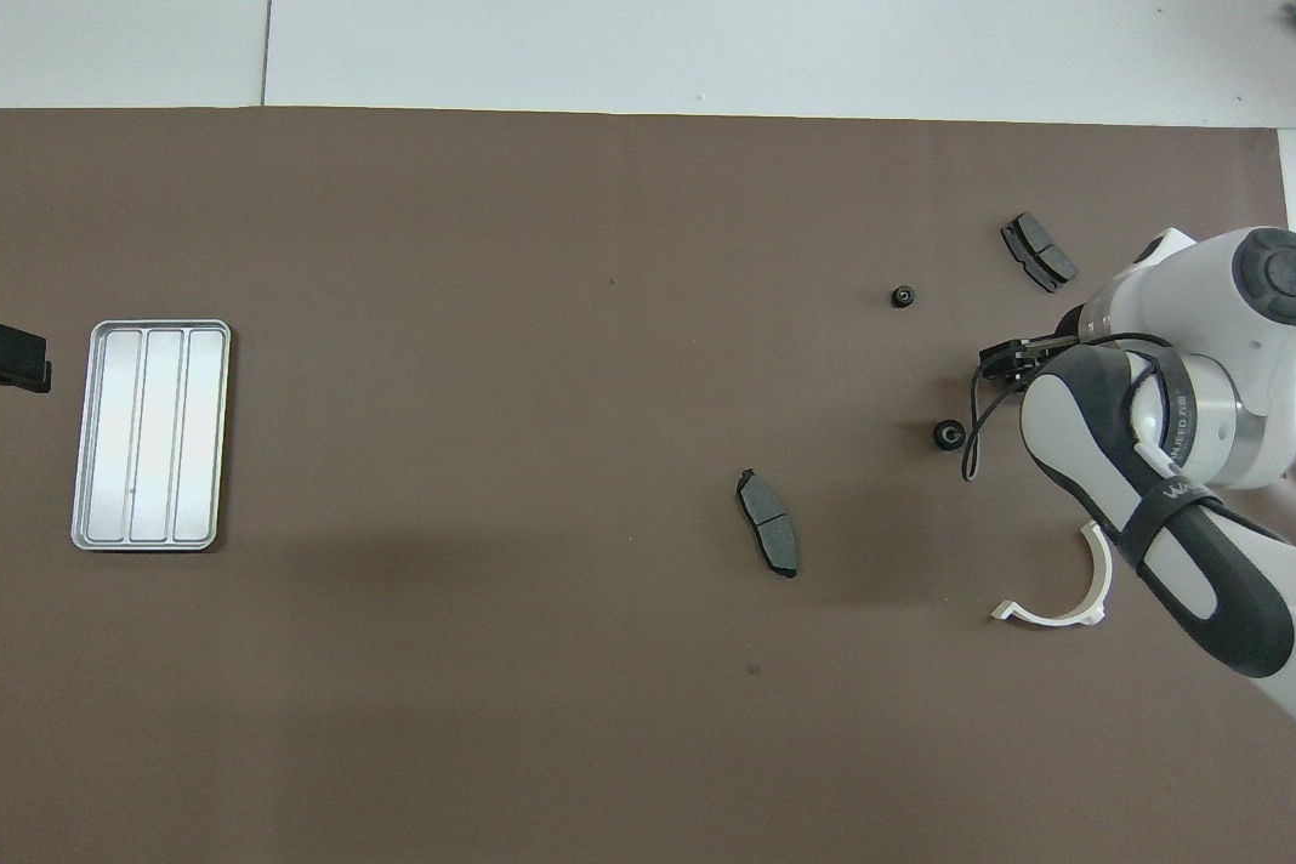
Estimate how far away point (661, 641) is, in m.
0.854
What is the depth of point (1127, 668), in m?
0.854
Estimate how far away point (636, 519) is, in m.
0.870
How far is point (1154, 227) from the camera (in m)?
0.922
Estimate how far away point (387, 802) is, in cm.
82.5
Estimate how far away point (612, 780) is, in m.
0.833
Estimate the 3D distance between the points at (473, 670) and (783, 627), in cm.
32.0
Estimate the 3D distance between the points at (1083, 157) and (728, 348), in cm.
45.7
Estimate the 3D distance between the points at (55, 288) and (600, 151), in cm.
60.8
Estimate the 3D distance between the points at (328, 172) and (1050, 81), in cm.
81.9
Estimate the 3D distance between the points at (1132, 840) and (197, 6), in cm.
133.9
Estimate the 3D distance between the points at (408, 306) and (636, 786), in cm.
55.1
